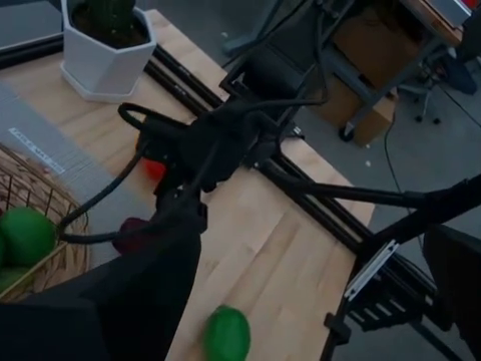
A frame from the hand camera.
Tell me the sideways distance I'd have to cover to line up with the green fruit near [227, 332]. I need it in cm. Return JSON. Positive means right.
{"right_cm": -9.4}
